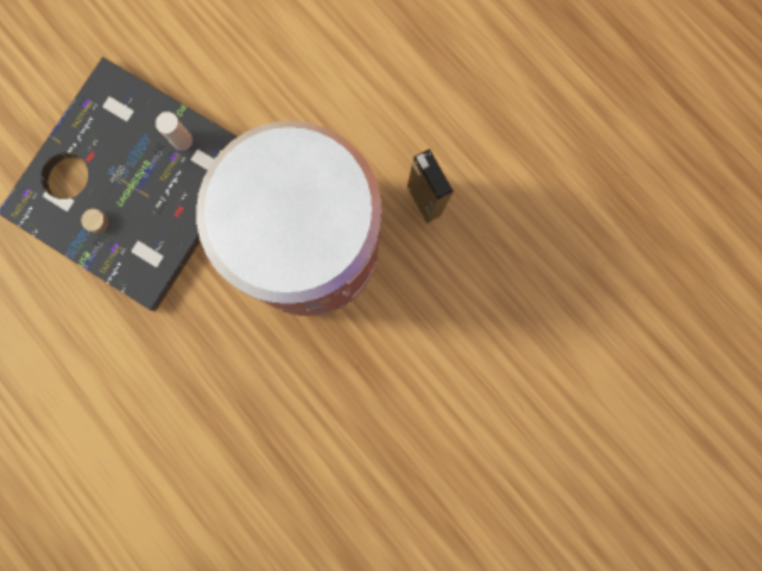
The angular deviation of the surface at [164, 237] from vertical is 90°.
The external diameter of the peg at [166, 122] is 0.011 m.
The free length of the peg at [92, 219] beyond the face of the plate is 0.008 m.
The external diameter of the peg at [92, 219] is 0.012 m.
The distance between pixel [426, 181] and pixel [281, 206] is 0.080 m.
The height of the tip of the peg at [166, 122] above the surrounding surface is 0.033 m.
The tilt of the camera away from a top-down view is 5°.
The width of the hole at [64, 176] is 0.026 m.
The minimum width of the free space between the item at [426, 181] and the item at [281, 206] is 0.024 m.
